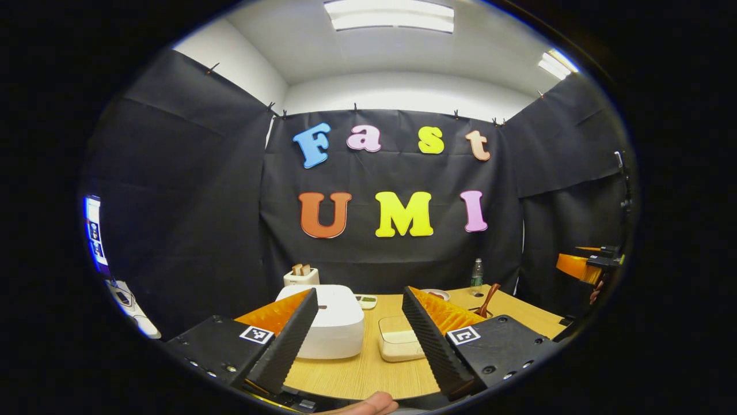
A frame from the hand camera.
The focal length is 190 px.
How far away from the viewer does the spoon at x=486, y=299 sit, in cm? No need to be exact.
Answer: ~43cm
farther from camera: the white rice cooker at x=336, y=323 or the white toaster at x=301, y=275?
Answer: the white toaster
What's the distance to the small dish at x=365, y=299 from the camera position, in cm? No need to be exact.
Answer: ~80cm
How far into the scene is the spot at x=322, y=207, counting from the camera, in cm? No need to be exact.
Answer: ~108cm
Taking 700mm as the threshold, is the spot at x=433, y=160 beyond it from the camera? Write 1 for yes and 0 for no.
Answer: 1
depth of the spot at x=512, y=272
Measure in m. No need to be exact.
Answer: ~0.94m
